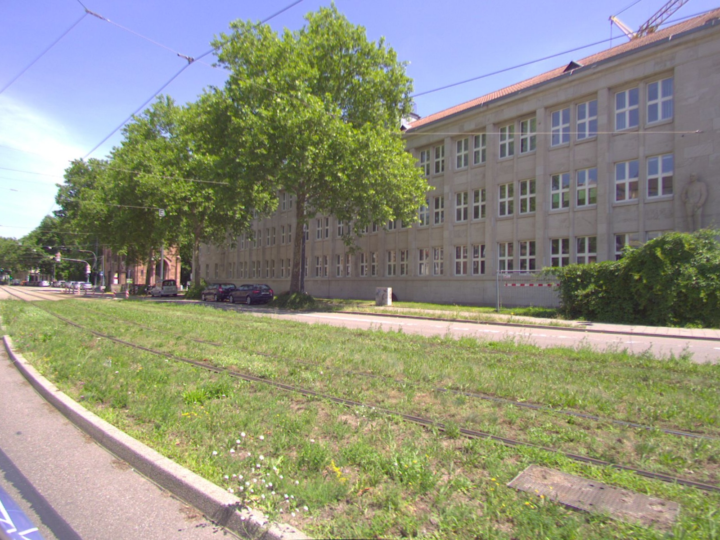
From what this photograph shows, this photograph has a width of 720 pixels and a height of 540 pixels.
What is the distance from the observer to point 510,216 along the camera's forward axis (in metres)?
27.3

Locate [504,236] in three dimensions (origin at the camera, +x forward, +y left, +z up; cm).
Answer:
(2743, -871, 193)

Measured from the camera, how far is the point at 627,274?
17.0m

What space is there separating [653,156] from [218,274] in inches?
1980

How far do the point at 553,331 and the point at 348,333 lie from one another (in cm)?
697

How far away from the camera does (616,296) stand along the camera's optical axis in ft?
56.6

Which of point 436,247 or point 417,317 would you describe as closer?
point 417,317

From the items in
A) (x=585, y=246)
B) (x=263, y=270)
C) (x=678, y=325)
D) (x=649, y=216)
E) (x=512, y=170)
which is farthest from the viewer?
(x=263, y=270)

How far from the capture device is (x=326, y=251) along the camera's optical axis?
4146 centimetres

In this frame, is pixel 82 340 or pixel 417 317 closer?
pixel 82 340

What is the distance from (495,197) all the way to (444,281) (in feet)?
20.4

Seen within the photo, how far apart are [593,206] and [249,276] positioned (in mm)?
38929

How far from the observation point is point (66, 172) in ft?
211

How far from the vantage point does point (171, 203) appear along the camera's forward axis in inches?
1310

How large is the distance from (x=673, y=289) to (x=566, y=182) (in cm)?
1316

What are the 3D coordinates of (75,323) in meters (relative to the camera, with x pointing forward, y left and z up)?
(13.16, 8.49, -1.54)

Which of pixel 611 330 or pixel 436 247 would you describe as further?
pixel 436 247

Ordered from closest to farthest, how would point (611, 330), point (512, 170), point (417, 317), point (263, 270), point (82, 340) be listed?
point (82, 340) → point (611, 330) → point (417, 317) → point (512, 170) → point (263, 270)

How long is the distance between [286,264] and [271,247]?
12.6 feet

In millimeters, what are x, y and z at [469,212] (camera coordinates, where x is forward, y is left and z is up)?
(29281, -7086, 3639)

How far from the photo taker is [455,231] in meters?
30.2

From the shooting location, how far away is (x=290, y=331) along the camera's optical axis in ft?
39.3

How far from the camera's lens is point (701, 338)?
13.0 metres
